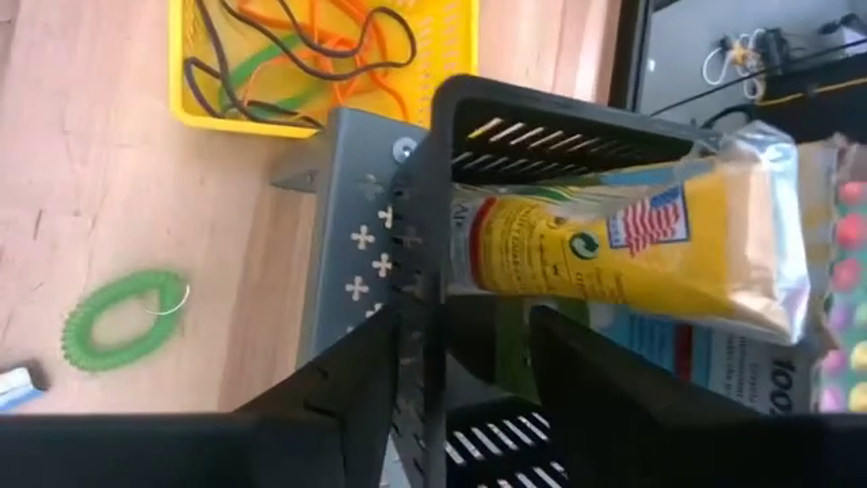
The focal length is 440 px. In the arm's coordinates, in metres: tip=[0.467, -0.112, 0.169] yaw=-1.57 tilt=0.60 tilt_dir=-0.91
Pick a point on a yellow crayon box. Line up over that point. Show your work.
Yellow crayon box: pixel (611, 237)
Going straight down, the gripper lands at: (307, 276)
Gap right in the image: about 0.027 m
Gap up in the image: about 0.021 m
Image right, in the arm's axes = (cos(yaw), sin(yaw)) = (cos(-1.57), sin(-1.57)) = (0.001, -1.000)
Image up, in the arm's axes = (-sin(yaw), cos(yaw)) = (1.000, 0.001)
Move = gap right * image right + gap up * image up = 0.027 * (0.001, -1.000) + 0.021 * (1.000, 0.001) = (0.021, -0.027) m
Goal = tip + move = (0.467, -0.112) + (0.021, -0.027) = (0.488, -0.139) m
Distance to move = sqrt(0.021^2 + (-0.027)^2) = 0.034 m
Lined up already (within 0.02 m)? 0.034 >= 0.02, so no
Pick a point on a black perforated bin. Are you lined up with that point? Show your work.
Black perforated bin: pixel (543, 129)
Going straight down, the gripper lands at: (307, 276)
Gap right in the image: about 0.026 m
Gap up in the image: about 0.052 m
Image right, in the arm's axes = (cos(yaw), sin(yaw)) = (cos(-1.57), sin(-1.57)) = (0.001, -1.000)
Image up, in the arm's axes = (-sin(yaw), cos(yaw)) = (1.000, 0.001)
Move = gap right * image right + gap up * image up = 0.026 * (0.001, -1.000) + 0.052 * (1.000, 0.001) = (0.052, -0.026) m
Goal = tip + move = (0.467, -0.112) + (0.052, -0.026) = (0.519, -0.138) m
Distance to move = sqrt(0.052^2 + (-0.026)^2) = 0.058 m
Lined up (within 0.02 m)? 0.058 >= 0.02, so no
